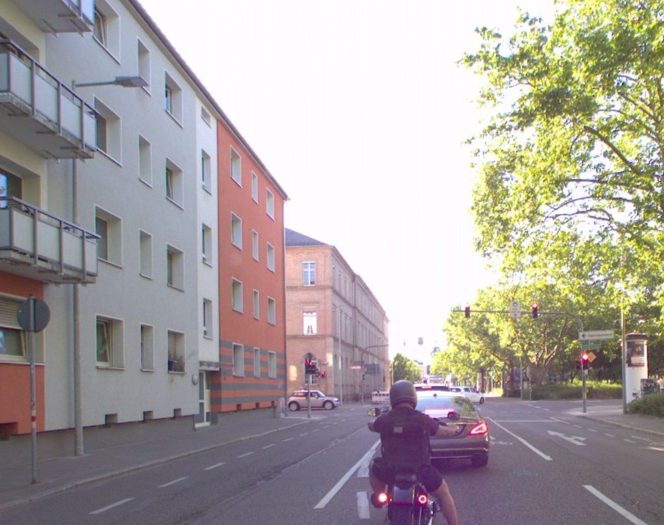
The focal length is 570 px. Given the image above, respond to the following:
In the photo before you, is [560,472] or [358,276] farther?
[358,276]

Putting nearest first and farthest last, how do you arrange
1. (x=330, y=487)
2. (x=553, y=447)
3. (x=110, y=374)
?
(x=330, y=487), (x=553, y=447), (x=110, y=374)

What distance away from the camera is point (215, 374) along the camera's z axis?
23.0 metres

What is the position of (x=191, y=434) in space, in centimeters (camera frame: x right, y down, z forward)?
(-464, 578, 1951)

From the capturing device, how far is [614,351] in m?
47.3

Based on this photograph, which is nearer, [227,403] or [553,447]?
[553,447]

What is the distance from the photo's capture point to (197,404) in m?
20.5

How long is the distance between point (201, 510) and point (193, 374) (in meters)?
13.4

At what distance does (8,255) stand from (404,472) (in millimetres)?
9247

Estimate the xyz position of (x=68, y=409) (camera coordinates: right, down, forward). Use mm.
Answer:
(-5944, 3417, 13844)

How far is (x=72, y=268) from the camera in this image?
42.7 feet

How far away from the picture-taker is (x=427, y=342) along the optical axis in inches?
2011

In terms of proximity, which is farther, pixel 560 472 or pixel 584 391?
pixel 584 391

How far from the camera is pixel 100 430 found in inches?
602

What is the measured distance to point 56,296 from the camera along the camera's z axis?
1410 centimetres

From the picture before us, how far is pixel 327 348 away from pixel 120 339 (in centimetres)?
3325

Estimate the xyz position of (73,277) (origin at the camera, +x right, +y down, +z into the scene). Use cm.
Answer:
(-524, 44, 1311)

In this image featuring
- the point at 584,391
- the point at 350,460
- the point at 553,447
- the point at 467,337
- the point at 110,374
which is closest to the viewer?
the point at 350,460

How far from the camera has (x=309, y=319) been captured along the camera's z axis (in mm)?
50448

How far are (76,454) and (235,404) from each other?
10.7 m

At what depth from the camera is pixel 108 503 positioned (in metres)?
8.43

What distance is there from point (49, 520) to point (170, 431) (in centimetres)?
1178

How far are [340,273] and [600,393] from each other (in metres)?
26.6
